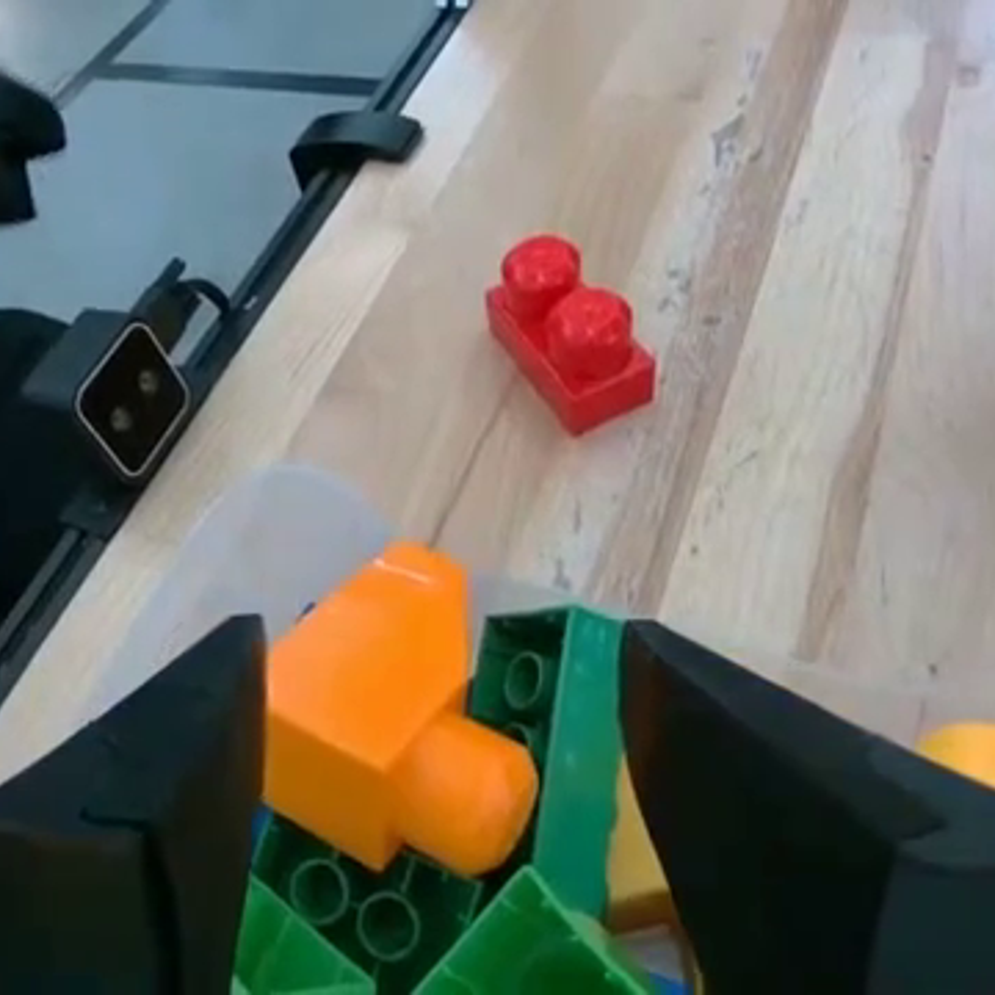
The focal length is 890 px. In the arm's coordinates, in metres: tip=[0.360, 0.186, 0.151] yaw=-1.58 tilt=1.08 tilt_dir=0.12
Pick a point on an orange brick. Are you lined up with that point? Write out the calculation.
Orange brick: pixel (391, 736)
Where the gripper would land if it went straight down: (519, 857)
Gap right in the image ≈ -0.020 m
Gap up in the image ≈ 0.018 m
Image right, in the arm's axes = (cos(yaw), sin(yaw)) = (cos(-1.58), sin(-1.58)) = (-0.009, -1.000)
Image up, in the arm's axes = (-sin(yaw), cos(yaw)) = (1.000, -0.009)
Move = gap right * image right + gap up * image up = -0.020 * (-0.009, -1.000) + 0.018 * (1.000, -0.009) = (0.018, 0.020) m
Target = tip + move = (0.360, 0.186) + (0.018, 0.020) = (0.378, 0.206) m
Distance to move = sqrt(0.018^2 + 0.020^2) = 0.027 m
Lined up (within 0.02 m)? 0.027 >= 0.02, so no
